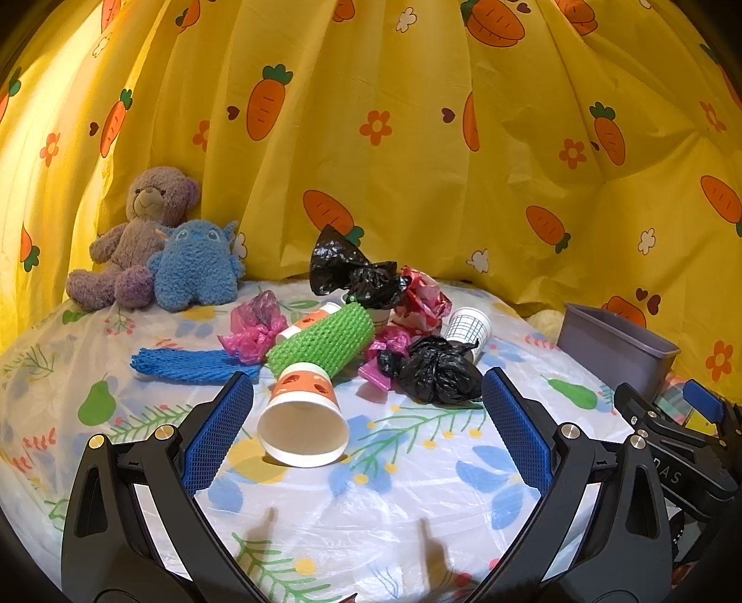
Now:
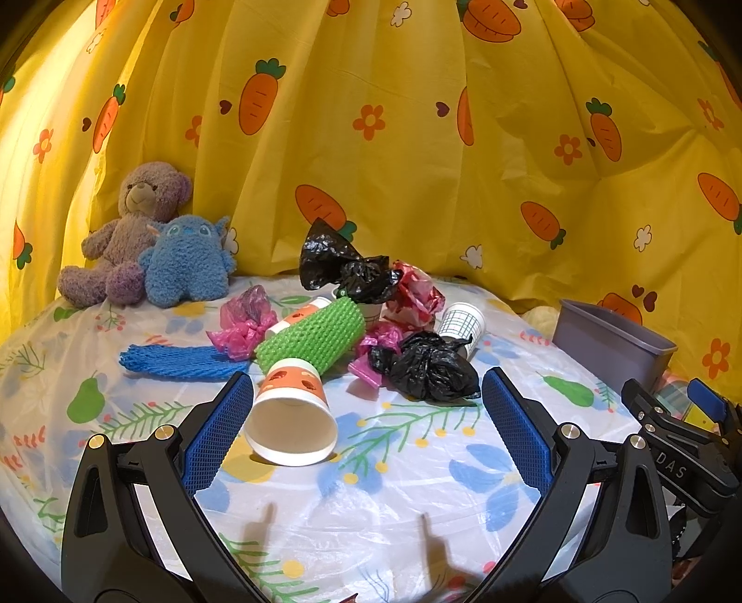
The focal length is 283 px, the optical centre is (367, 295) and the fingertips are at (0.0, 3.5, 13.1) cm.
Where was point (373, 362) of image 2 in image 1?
[382, 366]
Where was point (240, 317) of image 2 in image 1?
[250, 322]
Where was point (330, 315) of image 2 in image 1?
[341, 320]
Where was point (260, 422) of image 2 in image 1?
[273, 425]
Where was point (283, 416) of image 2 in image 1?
[295, 419]
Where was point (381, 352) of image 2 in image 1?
[390, 356]
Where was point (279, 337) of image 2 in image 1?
[290, 342]
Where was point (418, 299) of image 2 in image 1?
[426, 305]
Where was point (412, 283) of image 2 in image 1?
[419, 288]
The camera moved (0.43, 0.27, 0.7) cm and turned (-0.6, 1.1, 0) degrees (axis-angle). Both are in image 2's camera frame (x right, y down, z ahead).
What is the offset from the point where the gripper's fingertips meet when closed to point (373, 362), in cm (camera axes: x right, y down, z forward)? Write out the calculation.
In image 1: (382, 366)
Lens distortion: small
Corrected for the turn = (382, 366) rotated by (0.6, -1.1, 0) degrees = (377, 363)
Disparity in x = 377 − 373 = 4 px, too small to triangulate
Depth by eye ≈ 29.1 cm
Right of the camera = (x − centre x) × depth / focal length = (373 − 367) × 29.1 / 283 = 0.6 cm
Down from the camera = (y − centre y) × depth / focal length = (362 − 295) × 29.1 / 283 = 6.9 cm
From the fingertips = (right, down, depth) − fingertips = (0.6, 6.9, 29.1) − (0.0, 3.5, 13.1) = (0.6, 3.4, 16.0) cm
Between the fingers? no
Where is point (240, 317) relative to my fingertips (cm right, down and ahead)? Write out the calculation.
In image 1: (250, 322)
Lens distortion: small
Corrected for the turn = (250, 322) rotated by (0.6, -1.1, 0) degrees = (244, 319)
Disparity in x = 244 − 240 = 4 px, too small to triangulate
Depth by eye ≈ 33.0 cm
Right of the camera ≈ -15.9 cm
Down from the camera ≈ 2.8 cm
From the fingertips = (right, down, depth) − fingertips = (-15.9, 2.8, 33.0) − (0.0, 3.5, 13.1) = (-15.9, -0.7, 19.9) cm
Between the fingers? no
